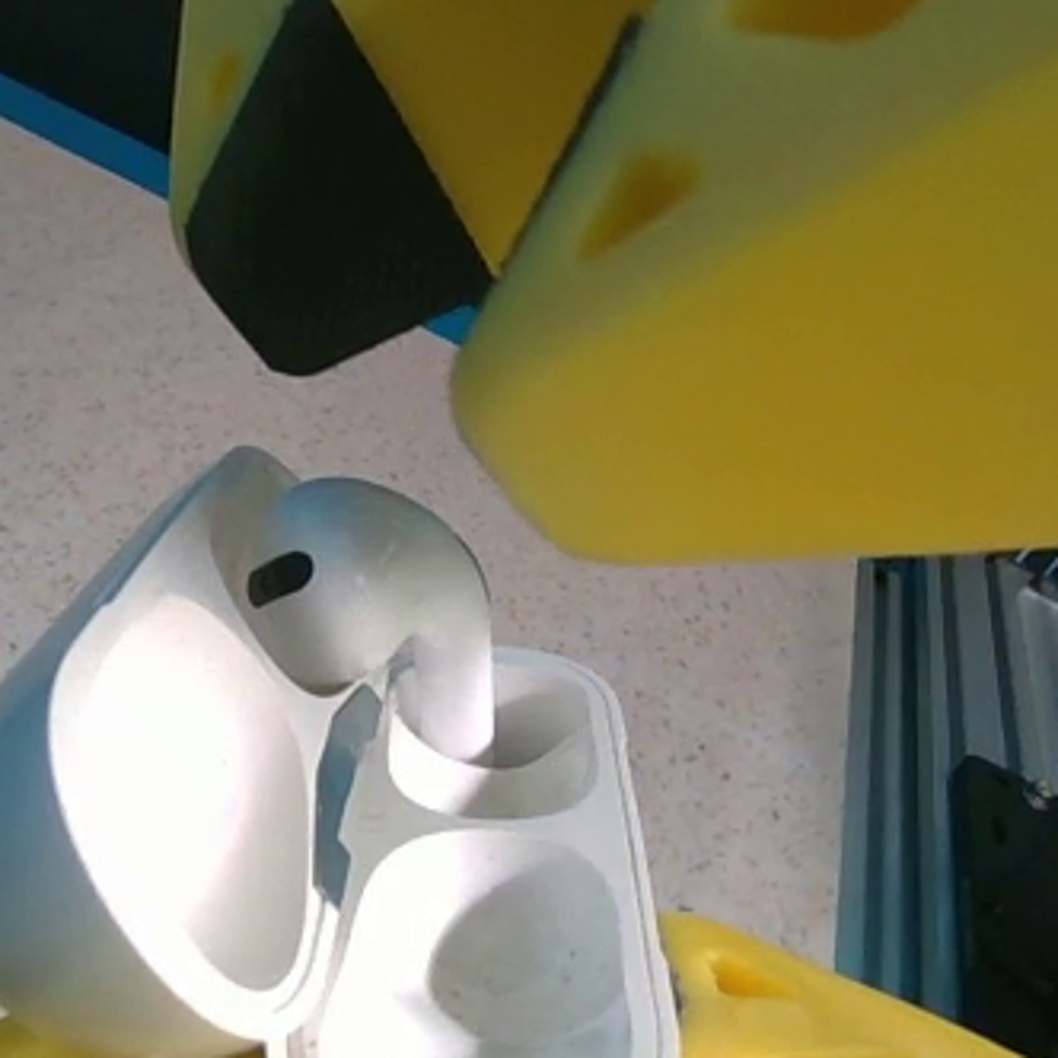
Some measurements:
Q: Pushing the earbud at (358, 581) from its right side in the image, would it travel toward the middle or the edge of the photo?
A: The edge
Q: Splitting the photo down the middle, which half would be wrong to throw away if the earbud at (358, 581) is needed, right or left?
A: Left
